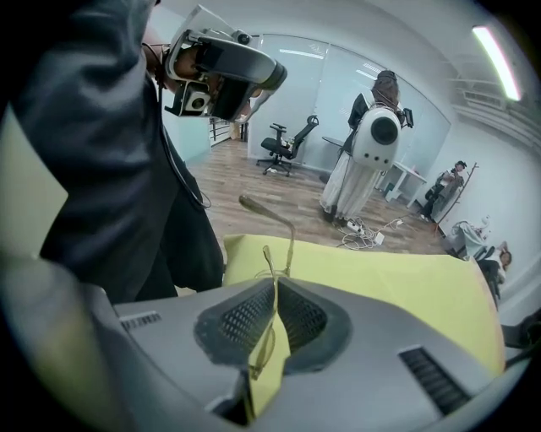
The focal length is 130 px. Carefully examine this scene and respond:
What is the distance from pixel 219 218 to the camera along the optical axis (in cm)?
124.7

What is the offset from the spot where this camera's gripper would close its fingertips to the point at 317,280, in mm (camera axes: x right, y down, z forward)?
(76, 55, 76)

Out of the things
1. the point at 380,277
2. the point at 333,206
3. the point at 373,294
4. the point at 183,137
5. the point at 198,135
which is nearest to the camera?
the point at 373,294

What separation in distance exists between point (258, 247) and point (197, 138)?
110.17 inches

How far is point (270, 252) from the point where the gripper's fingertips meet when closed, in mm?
103

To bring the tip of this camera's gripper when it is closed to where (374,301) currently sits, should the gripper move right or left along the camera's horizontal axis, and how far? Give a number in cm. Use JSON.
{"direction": "right", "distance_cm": 6.0}

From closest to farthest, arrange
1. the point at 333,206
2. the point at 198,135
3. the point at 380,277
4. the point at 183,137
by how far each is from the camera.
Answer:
the point at 380,277, the point at 333,206, the point at 183,137, the point at 198,135

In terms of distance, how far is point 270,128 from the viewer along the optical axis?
213.2 centimetres

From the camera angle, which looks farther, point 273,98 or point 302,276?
point 273,98

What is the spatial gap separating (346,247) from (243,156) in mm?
2477

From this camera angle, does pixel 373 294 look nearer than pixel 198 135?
Yes

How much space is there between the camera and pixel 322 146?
2185 millimetres

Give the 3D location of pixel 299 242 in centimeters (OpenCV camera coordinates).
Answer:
(4.9, 5.7, 23.5)

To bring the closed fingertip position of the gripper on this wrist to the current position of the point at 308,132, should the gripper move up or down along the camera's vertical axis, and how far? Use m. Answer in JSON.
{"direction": "up", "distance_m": 1.275}

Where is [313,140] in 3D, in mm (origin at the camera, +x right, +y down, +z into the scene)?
(740, -1365, 2155)

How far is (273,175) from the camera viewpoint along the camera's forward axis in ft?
6.751

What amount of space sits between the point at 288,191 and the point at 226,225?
991 mm

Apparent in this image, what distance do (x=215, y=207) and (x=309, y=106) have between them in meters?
2.247

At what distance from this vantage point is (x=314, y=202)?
1696 millimetres

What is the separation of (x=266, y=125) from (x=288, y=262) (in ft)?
8.443

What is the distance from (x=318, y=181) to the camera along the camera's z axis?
2146 mm

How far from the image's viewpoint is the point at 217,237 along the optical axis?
107.9cm

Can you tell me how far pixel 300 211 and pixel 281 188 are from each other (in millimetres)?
499

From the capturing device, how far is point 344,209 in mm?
1357

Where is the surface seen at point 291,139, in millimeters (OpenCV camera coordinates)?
(291, -1234, 1961)

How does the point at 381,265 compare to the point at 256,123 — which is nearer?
the point at 381,265

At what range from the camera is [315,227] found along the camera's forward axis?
134.8 centimetres
